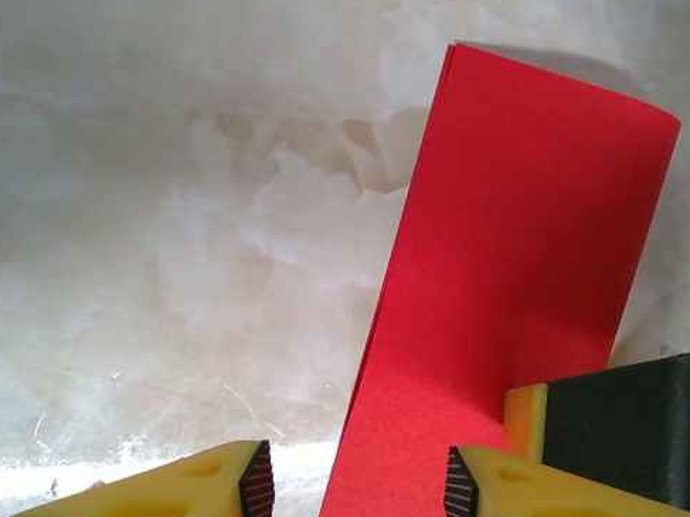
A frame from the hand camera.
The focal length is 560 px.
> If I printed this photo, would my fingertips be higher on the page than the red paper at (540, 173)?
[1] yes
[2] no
2
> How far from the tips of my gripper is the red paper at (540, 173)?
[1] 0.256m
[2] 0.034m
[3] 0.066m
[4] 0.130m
4
